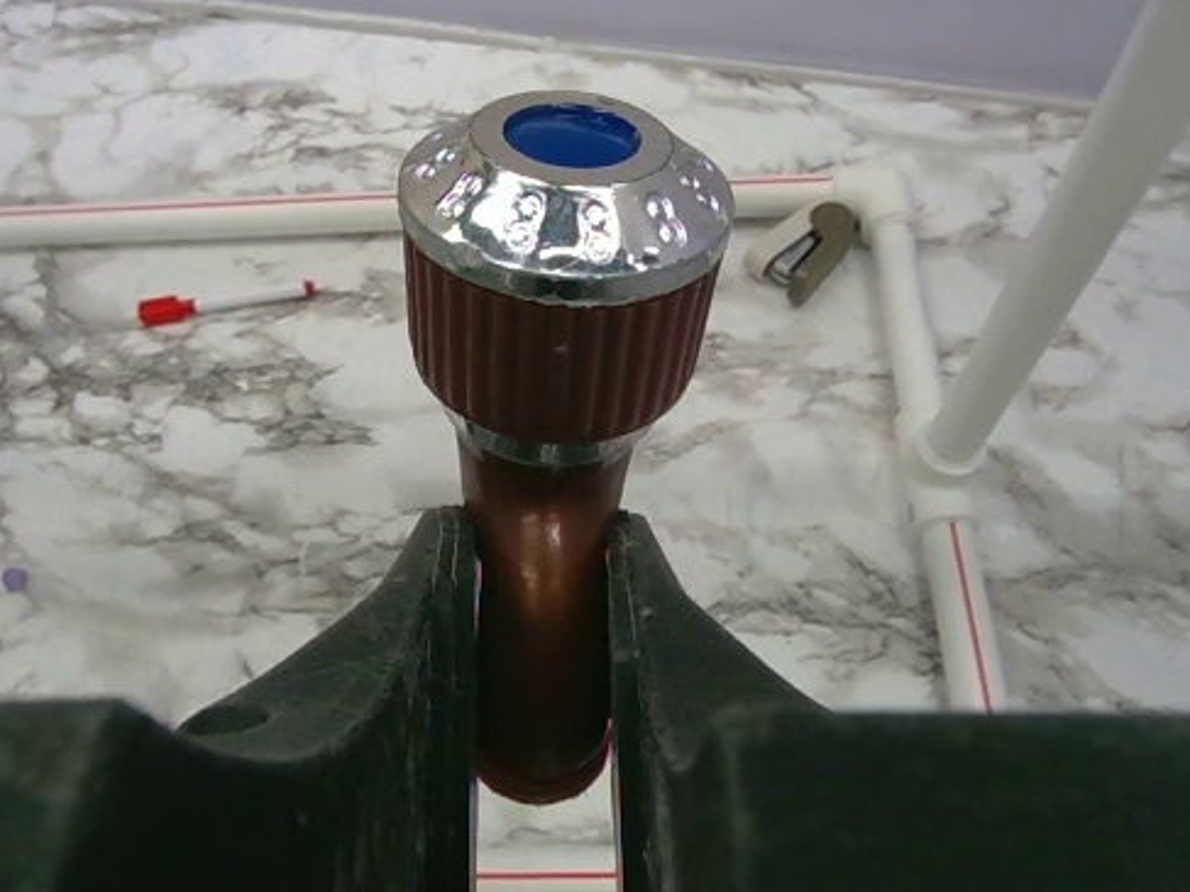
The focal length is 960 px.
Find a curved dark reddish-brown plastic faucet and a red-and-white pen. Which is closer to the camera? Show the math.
Curved dark reddish-brown plastic faucet: pixel (565, 223), depth ≈ 9.6 cm
Red-and-white pen: pixel (164, 309), depth ≈ 57.3 cm
Depths: 9.6 < 57.3
Closer: curved dark reddish-brown plastic faucet
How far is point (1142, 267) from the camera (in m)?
0.57
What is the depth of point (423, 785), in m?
0.10
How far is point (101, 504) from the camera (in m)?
0.52
